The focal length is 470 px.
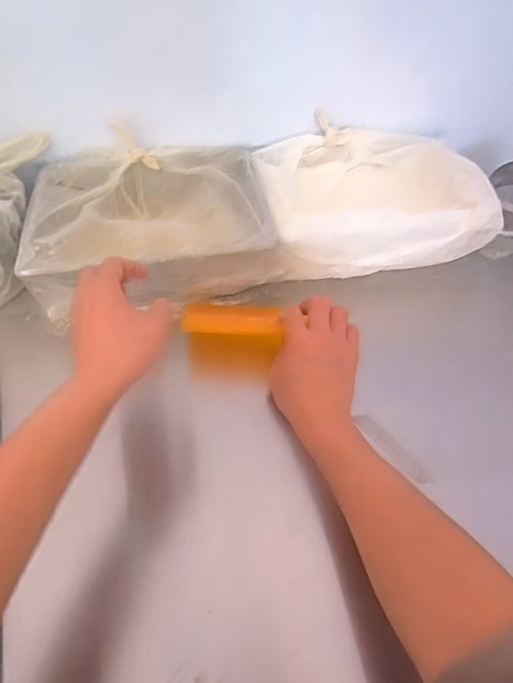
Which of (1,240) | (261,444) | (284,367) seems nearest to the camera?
(284,367)

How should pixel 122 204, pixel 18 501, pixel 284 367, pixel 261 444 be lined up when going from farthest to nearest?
pixel 122 204 → pixel 261 444 → pixel 284 367 → pixel 18 501

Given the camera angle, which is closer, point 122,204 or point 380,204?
point 380,204

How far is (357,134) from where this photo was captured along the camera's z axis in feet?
2.477

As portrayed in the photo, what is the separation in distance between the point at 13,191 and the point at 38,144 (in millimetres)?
109

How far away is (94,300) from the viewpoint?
0.415m

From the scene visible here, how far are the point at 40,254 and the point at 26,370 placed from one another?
15.9 centimetres

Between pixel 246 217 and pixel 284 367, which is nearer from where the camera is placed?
pixel 284 367

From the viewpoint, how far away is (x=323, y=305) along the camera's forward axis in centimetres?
53.3

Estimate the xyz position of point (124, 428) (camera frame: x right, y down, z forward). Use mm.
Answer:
(-179, 118, 633)

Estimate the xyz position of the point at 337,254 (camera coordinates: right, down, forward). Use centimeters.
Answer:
(11.1, -11.8, 65.3)

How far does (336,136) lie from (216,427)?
0.490 meters

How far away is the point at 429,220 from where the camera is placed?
0.646 metres

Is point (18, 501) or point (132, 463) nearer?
point (18, 501)

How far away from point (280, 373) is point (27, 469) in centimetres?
28.6

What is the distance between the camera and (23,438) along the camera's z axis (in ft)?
1.039

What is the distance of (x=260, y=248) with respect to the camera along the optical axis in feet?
1.944

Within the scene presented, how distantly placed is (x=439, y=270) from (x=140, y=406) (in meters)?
0.484

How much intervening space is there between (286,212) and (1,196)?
1.252 feet

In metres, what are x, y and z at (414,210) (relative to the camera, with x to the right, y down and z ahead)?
(0.216, -0.180, 0.662)

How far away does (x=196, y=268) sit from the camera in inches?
23.89

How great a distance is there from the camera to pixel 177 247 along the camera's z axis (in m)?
0.579

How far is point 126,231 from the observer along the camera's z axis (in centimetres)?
58.5
